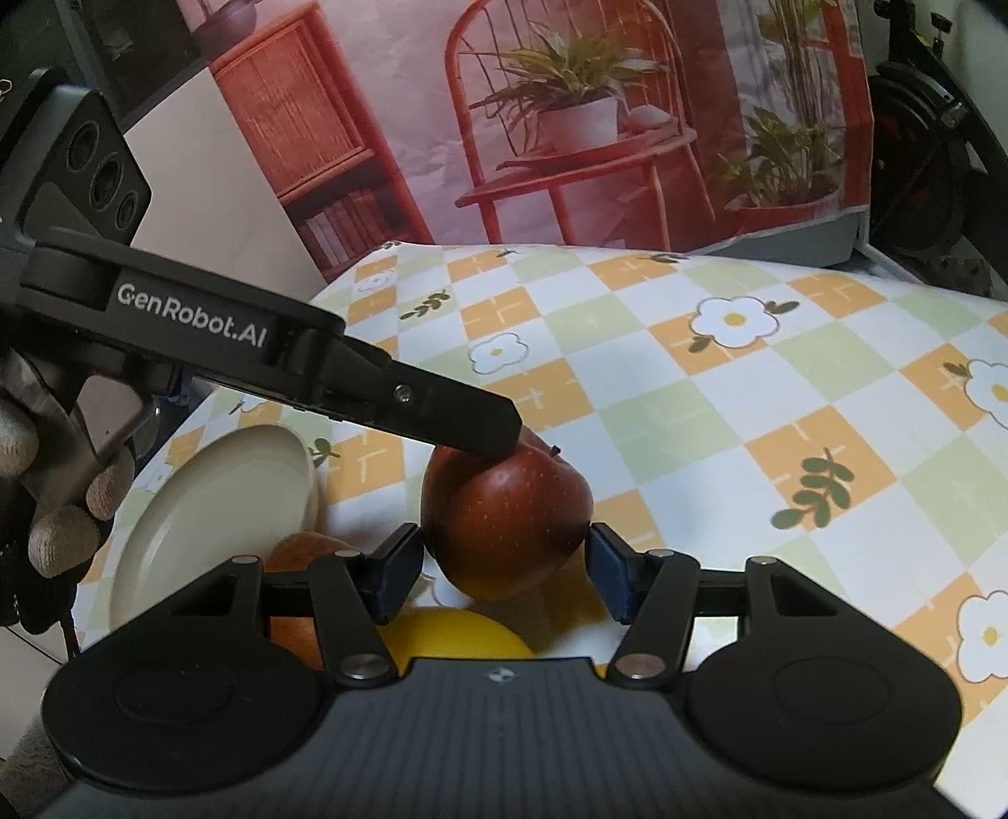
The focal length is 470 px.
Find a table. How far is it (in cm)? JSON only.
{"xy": [725, 441], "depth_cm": 20.2}
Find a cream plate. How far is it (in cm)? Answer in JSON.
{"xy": [215, 511], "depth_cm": 28.2}
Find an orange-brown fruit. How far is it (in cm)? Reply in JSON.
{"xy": [297, 555], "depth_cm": 15.7}
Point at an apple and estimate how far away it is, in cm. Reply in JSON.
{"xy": [508, 523], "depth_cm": 12.2}
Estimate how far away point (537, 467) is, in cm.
12.8
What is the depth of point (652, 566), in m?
0.097
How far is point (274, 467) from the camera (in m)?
0.287
